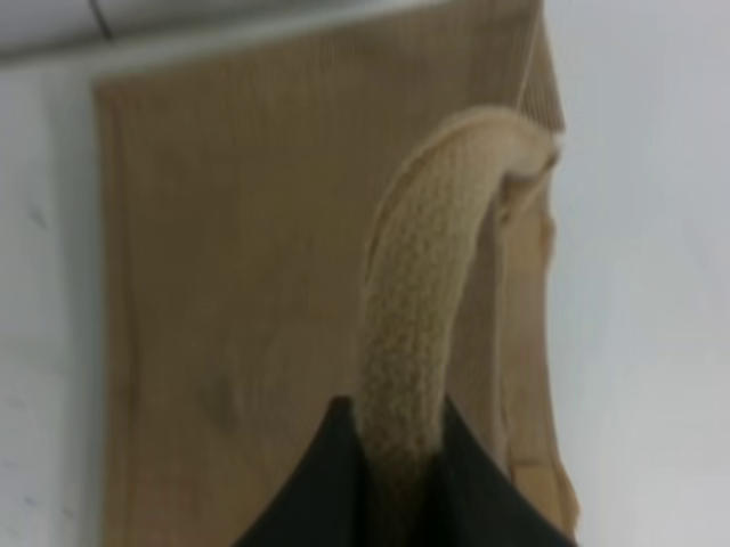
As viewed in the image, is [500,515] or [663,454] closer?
[500,515]

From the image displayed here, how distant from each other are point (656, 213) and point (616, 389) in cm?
10.8

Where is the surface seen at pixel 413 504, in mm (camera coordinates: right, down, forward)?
(6, 32, 97)

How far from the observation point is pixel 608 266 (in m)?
0.412

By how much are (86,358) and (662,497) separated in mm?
357

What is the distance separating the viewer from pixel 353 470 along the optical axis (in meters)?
0.094

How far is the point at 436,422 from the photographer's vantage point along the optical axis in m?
0.105

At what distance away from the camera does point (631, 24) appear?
0.428 meters

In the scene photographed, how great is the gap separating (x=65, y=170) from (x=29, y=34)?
8.4 centimetres

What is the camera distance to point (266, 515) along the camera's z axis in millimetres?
85

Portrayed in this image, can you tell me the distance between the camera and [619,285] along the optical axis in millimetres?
413

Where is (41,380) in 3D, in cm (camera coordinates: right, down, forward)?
(-20.1, 6.2, 42.6)

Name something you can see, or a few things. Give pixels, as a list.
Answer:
- beige woven loop handle (422, 296)

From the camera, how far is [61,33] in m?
0.431

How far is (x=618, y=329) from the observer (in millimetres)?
414

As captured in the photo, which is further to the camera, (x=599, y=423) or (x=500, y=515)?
(x=599, y=423)

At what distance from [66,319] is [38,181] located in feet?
0.296
